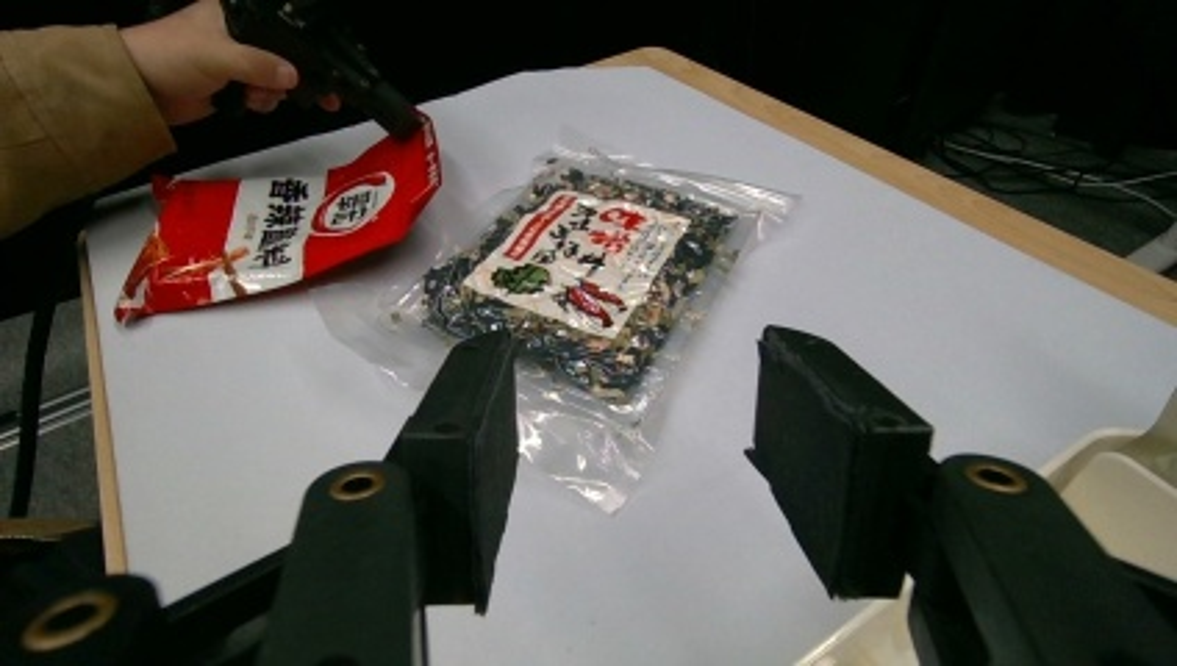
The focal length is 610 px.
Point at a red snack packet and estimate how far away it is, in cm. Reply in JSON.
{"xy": [276, 220], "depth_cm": 42.5}
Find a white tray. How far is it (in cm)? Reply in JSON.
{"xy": [1111, 473], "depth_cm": 20.7}
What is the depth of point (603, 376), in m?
0.308
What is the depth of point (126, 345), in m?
0.359
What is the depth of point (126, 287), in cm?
38.9
